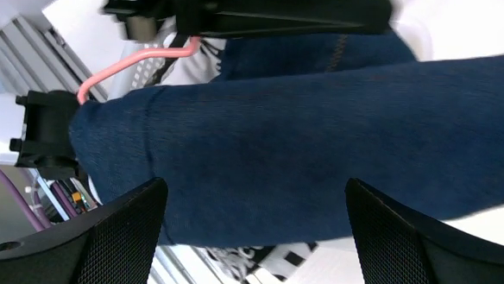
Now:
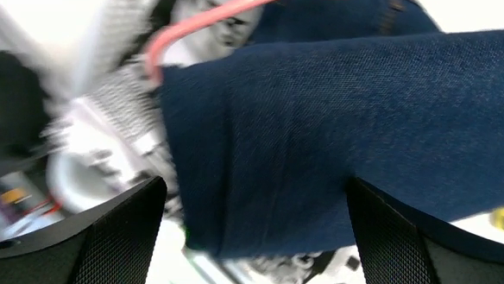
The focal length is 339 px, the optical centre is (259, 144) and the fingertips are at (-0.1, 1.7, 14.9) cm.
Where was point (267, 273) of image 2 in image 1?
[218, 259]
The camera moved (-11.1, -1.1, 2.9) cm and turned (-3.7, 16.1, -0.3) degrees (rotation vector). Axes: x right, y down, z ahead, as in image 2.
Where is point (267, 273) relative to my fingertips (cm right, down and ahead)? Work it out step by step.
In image 1: (218, 259)
Lens distortion: small
With the camera's turn undone = (218, 259) rotated by (3.7, -16.1, 0.3) degrees = (116, 242)
Parallax in x = 116 - 267 = -151 px
Pixels from centre = 116 - 259 = -143 px
Depth = (focal length × move right - pixels from centre × move ahead) / parallax = (339 × (-11.1) - (-143) × 2.9) / (-151) = (-3762.9 - (-414.7)) / (-151) = -3348.2 / (-151) = 22.2 cm
Right of the camera = (x - centre x) × depth / focal length = (267 - 259) × 22.2 / 339 = 0.5 cm
Down from the camera = (y - centre y) × depth / focal length = (273 - 144) × 22.2 / 339 = 8.4 cm
From the fingertips = (right, down, depth) - fingertips = (0.5, 8.4, 22.2) - (-0.1, 1.7, 14.9) = (0.6, 6.7, 7.3) cm
Would closing now pinch that exact spot? no
